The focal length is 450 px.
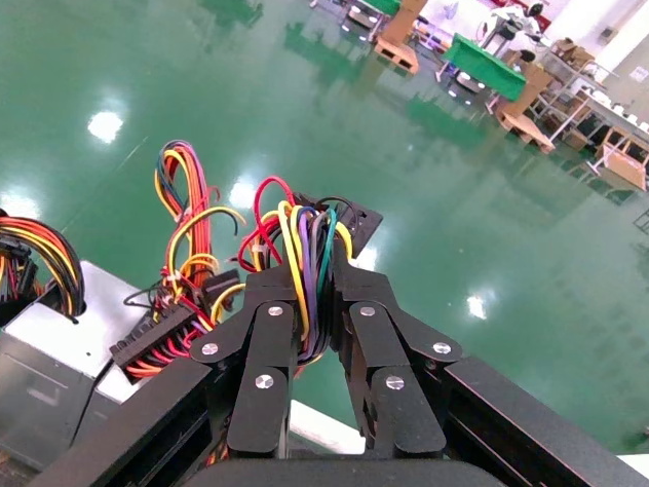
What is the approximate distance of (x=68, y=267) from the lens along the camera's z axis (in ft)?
1.01

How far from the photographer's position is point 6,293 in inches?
11.31

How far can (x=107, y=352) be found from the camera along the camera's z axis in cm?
29.7

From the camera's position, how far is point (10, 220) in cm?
30.1

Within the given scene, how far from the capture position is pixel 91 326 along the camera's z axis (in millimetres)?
305

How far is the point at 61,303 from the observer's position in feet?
1.01

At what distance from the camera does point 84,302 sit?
0.32 metres
